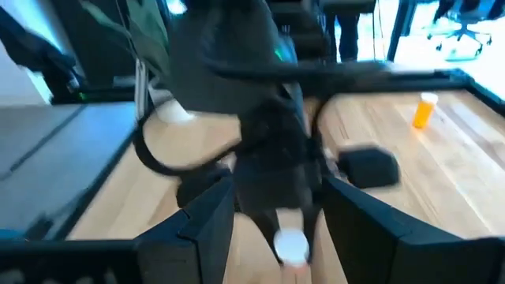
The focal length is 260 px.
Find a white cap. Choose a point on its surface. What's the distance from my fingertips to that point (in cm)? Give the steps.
Where the fingertips would meet: at (282, 185), depth ≈ 10.9 cm
White cap: at (289, 240), depth ≈ 20.7 cm
Forward = object depth - fingertip depth = 20.7 - 10.9 = 9.8 cm
Right of the fingertips ≈ 1.5 cm
Down from the fingertips ≈ 6.1 cm
Straight-line distance = √(forward² + right² + down²) = √(9.8² + 1.5² + 6.1²) = 11.6 cm
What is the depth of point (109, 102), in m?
0.641
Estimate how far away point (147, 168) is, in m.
0.432
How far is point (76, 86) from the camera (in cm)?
63.8
